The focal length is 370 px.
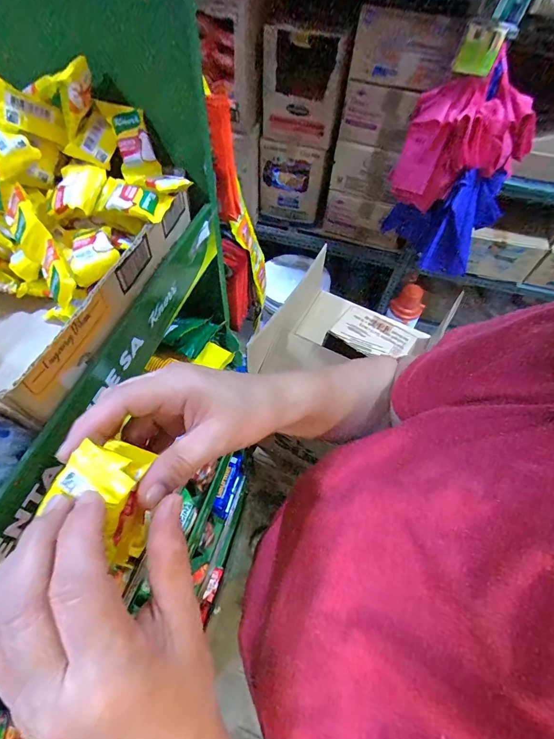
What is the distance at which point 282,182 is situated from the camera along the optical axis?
51.43 inches

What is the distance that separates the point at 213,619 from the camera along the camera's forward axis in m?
1.12

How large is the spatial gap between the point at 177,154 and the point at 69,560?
0.35 m

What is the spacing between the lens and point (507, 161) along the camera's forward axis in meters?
0.90

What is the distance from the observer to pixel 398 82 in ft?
3.25

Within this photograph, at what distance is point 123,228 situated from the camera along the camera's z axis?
344 millimetres

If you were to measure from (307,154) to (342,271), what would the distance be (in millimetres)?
438

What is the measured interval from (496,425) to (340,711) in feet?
0.58

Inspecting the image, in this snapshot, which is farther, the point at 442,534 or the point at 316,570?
the point at 316,570

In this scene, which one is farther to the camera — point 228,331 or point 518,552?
point 228,331

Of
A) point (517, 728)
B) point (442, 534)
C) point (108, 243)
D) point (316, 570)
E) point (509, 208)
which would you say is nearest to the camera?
point (517, 728)

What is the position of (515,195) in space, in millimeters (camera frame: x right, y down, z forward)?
(690, -502, 1079)

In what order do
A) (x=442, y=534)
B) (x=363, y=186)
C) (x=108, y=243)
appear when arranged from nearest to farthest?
(x=442, y=534), (x=108, y=243), (x=363, y=186)

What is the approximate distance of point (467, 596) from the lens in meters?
0.18

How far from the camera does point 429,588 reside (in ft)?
0.66

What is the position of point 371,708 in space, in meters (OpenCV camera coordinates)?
(0.049, 0.175, 0.191)

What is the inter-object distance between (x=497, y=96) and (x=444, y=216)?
1.034 feet

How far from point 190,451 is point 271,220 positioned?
1.38 metres

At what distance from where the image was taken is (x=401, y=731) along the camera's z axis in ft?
0.58

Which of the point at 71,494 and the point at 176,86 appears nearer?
the point at 71,494

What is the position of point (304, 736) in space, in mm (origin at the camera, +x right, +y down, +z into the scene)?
(15, 206, 207)

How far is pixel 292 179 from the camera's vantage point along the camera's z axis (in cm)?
129.5

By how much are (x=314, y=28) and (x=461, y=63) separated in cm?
36.5
